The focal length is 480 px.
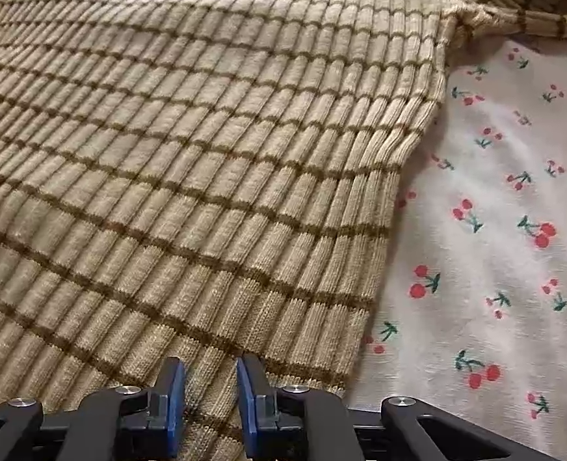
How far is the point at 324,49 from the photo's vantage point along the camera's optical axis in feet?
0.85

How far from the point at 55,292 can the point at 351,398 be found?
124mm

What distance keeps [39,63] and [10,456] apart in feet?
0.92

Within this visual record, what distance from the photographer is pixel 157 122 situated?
9.29 inches

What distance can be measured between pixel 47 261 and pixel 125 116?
9.2cm

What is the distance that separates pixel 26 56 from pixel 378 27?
0.23m

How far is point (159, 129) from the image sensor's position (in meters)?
0.23

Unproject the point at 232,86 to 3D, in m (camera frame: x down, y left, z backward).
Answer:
(-0.076, 0.026, -0.250)

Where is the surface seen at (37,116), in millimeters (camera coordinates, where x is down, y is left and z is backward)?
(-68, 140, -250)

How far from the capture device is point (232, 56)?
263 mm

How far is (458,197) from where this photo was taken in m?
0.21

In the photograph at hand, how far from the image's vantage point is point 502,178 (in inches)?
8.62

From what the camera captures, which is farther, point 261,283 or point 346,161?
point 346,161

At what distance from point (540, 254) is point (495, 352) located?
2.11 inches

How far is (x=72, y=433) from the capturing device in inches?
2.81

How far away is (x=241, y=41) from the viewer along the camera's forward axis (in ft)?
0.88

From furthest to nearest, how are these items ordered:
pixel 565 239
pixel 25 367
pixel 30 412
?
pixel 565 239 → pixel 25 367 → pixel 30 412

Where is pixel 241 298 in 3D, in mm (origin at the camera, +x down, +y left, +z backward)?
(25, 15, -177)

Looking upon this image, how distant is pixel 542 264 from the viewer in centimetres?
19.2

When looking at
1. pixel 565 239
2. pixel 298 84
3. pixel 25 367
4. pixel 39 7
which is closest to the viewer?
pixel 25 367

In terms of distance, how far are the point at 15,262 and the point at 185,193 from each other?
8.3 centimetres

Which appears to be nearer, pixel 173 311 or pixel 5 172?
pixel 173 311

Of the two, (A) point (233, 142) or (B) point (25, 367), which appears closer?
(B) point (25, 367)
